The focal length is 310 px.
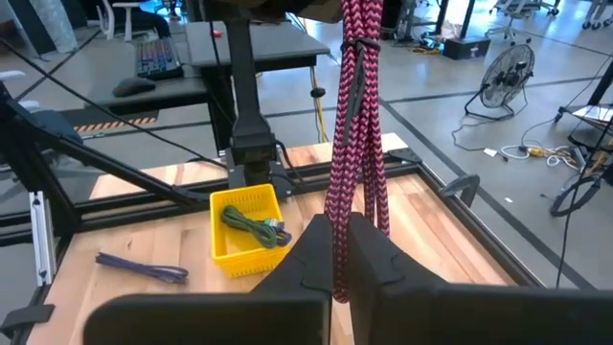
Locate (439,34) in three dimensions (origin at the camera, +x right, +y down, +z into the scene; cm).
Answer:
(192.3, -199.9, 437.9)

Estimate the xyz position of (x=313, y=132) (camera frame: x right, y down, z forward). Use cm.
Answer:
(8.2, -34.8, 257.5)

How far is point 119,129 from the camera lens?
2655 millimetres

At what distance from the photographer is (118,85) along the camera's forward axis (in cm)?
93.6

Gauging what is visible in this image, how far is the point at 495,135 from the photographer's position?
2.537 metres

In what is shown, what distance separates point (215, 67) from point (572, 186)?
85.95 inches

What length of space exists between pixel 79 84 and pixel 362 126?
13.535 ft

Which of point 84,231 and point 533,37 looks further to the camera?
point 533,37

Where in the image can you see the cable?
(356, 125)

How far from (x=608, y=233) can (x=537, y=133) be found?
1.095 meters

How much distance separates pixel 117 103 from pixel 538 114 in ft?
10.918

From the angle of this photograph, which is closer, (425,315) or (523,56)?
(425,315)

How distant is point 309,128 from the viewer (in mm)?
2636

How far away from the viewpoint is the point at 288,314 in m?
0.035

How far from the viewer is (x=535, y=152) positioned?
2303 millimetres

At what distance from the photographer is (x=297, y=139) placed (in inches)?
98.22

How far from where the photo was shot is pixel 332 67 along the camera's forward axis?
12.540ft

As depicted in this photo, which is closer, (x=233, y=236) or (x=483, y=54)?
(x=233, y=236)
